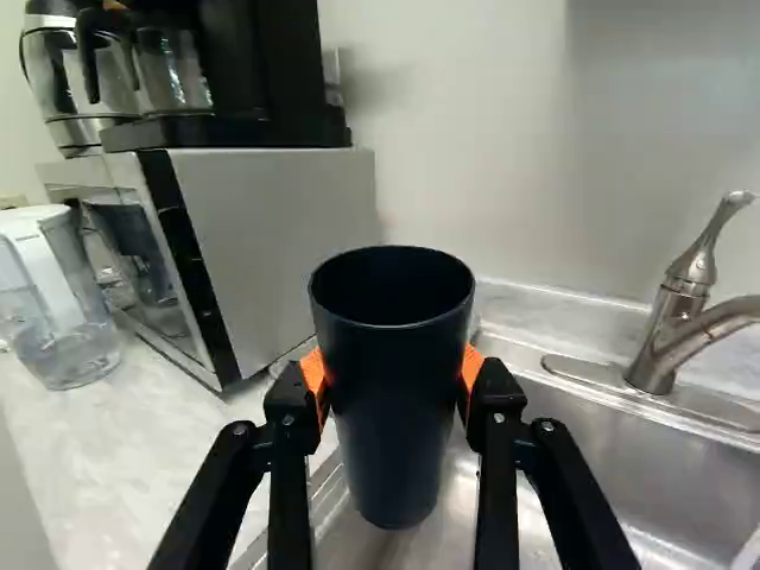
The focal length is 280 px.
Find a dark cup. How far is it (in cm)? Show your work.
Pixel: (392, 305)
Edges: (356, 507), (398, 246)
Size in the image = sqrt((398 - 356)^2 + (507 - 246)^2) = 264 px
Physical size ≈ 16.4 cm
Depth = focal length * physical size / size in the image = 280 * 16.4 / 264 = 17.4 cm
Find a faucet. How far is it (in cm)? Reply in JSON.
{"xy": [679, 329], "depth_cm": 32.5}
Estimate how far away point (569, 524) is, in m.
0.091
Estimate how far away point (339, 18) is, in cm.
52.3
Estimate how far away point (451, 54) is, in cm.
45.6
